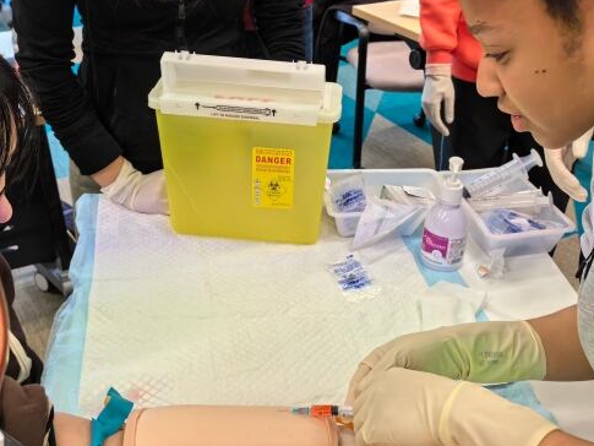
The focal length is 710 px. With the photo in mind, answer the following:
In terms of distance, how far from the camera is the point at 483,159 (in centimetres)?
220

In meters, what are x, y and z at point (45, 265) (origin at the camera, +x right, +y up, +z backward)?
(-0.84, -0.14, -2.39)

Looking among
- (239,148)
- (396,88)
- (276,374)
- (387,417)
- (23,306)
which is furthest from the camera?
(396,88)

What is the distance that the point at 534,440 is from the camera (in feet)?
2.68

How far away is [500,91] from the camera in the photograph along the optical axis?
2.97ft

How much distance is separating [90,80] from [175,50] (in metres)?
0.22

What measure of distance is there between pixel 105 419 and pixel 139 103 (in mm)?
767

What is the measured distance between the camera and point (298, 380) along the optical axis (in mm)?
1068

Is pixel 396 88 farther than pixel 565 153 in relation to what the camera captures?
Yes

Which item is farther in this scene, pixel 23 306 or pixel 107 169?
pixel 23 306

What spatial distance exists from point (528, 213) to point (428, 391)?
0.59 metres

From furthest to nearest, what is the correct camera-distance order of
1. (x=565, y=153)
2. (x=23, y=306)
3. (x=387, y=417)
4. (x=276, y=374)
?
(x=23, y=306), (x=565, y=153), (x=276, y=374), (x=387, y=417)

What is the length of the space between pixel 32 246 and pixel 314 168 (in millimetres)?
1319

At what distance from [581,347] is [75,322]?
0.78 metres

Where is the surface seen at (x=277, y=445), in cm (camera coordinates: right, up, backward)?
(-2, -28, -90)

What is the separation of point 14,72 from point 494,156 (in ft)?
5.53

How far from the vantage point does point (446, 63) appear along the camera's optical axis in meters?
2.06

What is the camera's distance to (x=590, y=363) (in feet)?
3.16

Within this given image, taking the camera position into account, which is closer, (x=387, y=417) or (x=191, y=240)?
(x=387, y=417)

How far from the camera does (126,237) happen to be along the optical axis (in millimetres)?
1361

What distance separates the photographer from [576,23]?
2.45ft

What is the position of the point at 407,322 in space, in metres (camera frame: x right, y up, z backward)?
(0.18, -0.17, -1.19)

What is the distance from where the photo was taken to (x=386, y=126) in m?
3.79
